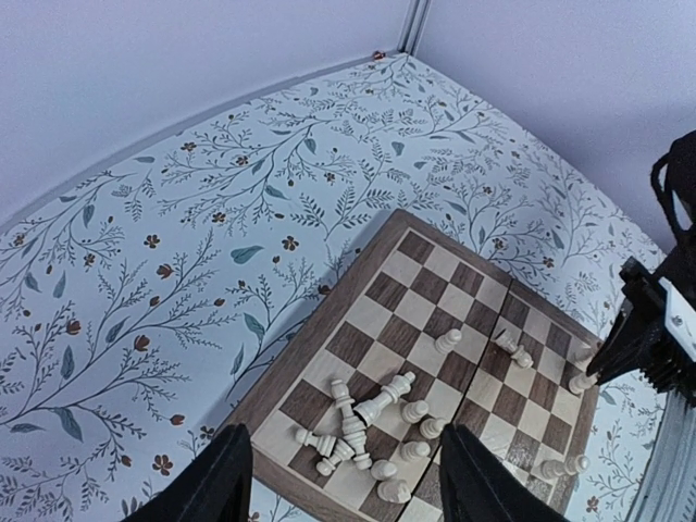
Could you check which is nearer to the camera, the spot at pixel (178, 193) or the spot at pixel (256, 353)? spot at pixel (256, 353)
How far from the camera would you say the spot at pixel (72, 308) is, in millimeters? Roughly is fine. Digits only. 282
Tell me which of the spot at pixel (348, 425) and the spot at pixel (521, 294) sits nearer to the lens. spot at pixel (348, 425)
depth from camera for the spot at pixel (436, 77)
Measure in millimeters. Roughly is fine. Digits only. 634
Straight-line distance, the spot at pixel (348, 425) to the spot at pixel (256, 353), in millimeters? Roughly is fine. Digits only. 102
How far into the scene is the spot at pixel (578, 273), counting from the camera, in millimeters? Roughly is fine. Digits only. 419
